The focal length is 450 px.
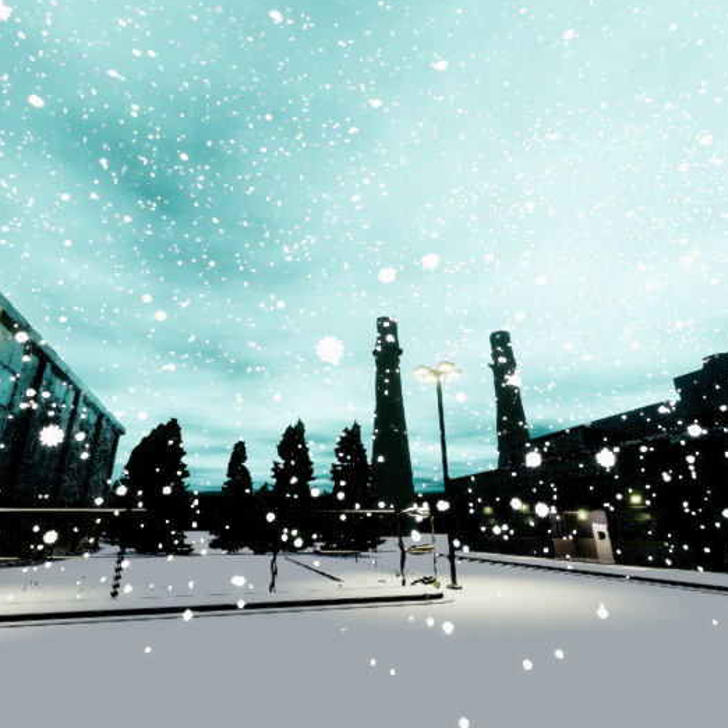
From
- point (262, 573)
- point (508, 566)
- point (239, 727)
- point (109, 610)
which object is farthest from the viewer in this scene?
point (508, 566)

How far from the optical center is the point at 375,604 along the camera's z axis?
15.8 metres

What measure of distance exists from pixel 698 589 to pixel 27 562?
148ft

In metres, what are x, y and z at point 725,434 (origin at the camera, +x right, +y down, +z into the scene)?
(19.17, 3.72, 24.17)

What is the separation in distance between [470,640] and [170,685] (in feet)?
22.4

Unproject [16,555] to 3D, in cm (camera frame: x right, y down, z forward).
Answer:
(-2752, 1513, 3516)

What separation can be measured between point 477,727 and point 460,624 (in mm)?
7194

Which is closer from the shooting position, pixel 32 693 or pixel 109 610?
pixel 32 693

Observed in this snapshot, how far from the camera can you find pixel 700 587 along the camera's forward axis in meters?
19.6

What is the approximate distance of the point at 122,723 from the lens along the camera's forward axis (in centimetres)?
643

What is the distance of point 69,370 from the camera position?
39.3 metres

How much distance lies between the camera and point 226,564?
33273 millimetres

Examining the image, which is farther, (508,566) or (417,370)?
(508,566)

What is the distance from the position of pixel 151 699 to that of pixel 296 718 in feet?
8.54

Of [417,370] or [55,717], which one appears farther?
[417,370]

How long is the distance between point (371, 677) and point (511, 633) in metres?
5.13

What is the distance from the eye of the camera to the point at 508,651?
1011 cm

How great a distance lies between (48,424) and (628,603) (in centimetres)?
4366

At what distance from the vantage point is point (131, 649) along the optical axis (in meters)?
10.4

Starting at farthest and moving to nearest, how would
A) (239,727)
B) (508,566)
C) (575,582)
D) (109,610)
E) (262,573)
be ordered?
1. (508,566)
2. (262,573)
3. (575,582)
4. (109,610)
5. (239,727)

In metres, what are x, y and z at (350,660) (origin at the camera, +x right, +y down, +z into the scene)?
(-0.29, 6.17, 9.47)

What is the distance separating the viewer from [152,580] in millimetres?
22819

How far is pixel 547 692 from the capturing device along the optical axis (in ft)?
25.1
